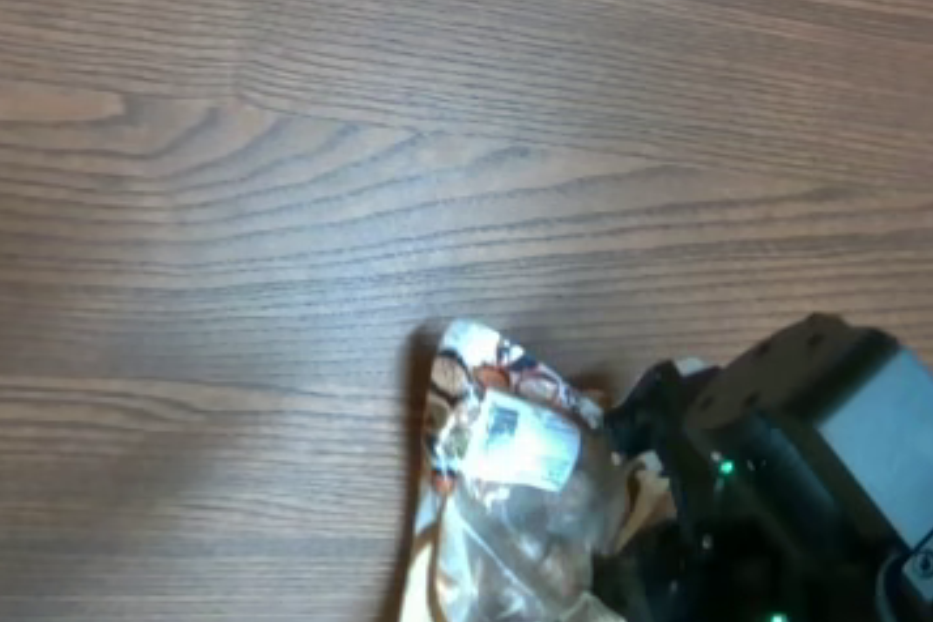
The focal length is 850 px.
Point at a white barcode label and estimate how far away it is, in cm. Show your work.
Pixel: (526, 437)
Opposite edges: (514, 481), (536, 405)
Size in pixels = √((536 - 514)² + (481 - 405)²) = 79 px
Real size ≈ 3.6 cm
Distance from the camera = focal length × real size / size in pixels = 850 × 3.6 / 79 = 38.7 cm
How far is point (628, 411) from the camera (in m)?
0.356
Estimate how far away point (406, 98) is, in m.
0.393
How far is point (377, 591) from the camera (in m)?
0.411
